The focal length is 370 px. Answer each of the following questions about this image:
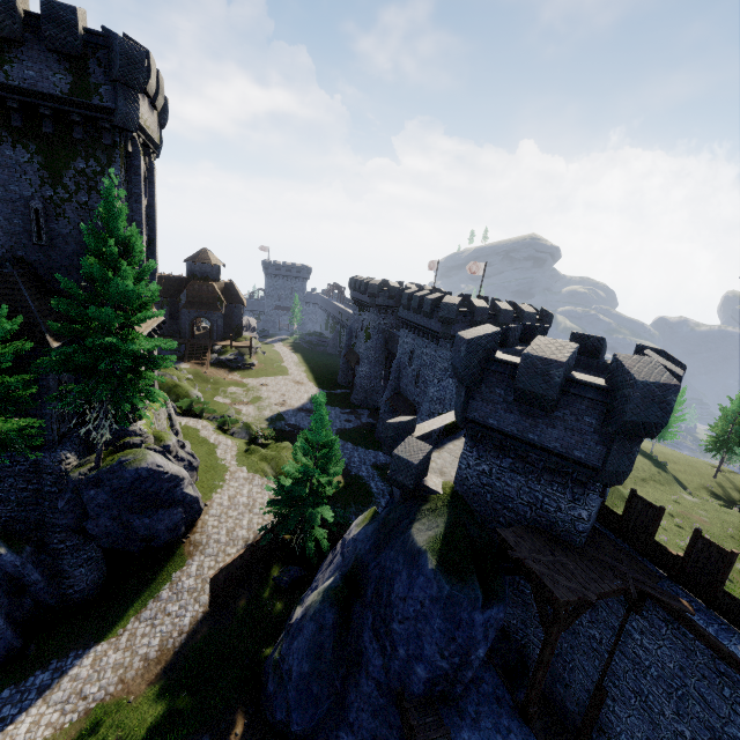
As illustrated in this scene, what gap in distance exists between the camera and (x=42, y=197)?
18.6 metres

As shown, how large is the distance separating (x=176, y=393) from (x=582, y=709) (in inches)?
1560

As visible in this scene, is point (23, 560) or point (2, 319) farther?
point (23, 560)

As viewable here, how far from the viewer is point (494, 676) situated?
13266 mm

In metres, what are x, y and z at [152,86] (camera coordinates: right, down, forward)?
(-11.82, -15.39, 20.06)

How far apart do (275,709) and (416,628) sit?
8157mm

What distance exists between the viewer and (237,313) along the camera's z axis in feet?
206

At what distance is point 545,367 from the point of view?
11.9 m

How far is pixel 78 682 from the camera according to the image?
16.4 metres

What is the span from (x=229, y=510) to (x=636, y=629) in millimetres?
22450

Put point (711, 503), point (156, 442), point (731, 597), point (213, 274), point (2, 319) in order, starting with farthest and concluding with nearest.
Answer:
point (213, 274)
point (711, 503)
point (156, 442)
point (2, 319)
point (731, 597)

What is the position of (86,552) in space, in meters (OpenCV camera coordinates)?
(-15.33, 9.84, 19.98)

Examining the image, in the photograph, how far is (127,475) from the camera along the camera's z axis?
60.2ft

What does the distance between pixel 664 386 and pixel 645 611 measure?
743cm

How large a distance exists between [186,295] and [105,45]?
42.8 meters

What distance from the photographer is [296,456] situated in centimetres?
2230

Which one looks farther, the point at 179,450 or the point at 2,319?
the point at 179,450

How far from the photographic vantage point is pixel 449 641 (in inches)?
485

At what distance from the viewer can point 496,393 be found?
13625mm

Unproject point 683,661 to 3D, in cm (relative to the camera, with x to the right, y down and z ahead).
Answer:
(917, 853, 1081)

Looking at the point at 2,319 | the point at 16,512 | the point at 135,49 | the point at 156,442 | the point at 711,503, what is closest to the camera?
the point at 2,319

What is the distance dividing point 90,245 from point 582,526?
21.6 m

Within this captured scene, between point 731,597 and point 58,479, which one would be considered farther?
point 58,479
